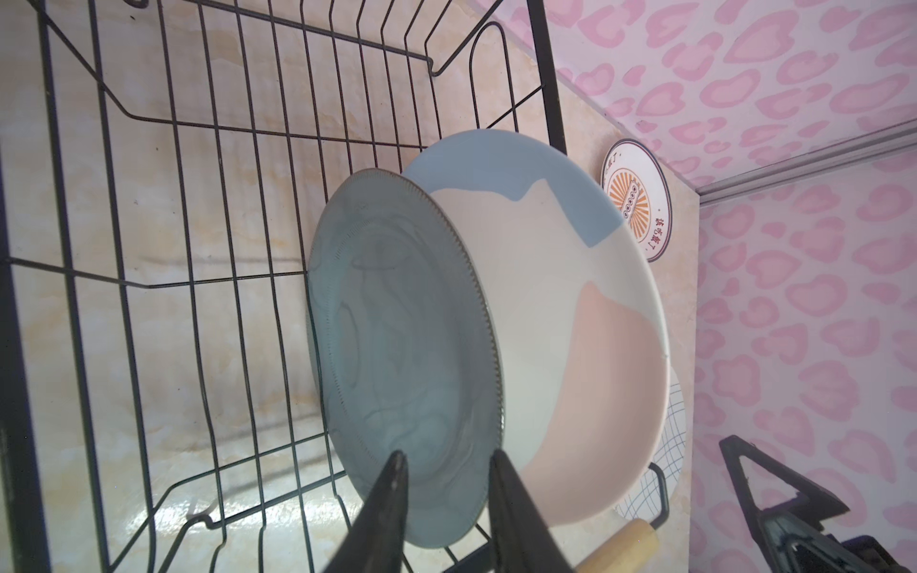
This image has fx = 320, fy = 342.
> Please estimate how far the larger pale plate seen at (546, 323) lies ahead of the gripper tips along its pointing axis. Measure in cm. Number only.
9.3
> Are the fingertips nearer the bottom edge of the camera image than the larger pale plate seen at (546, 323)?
yes
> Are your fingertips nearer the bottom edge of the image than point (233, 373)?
yes
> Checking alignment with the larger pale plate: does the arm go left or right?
right
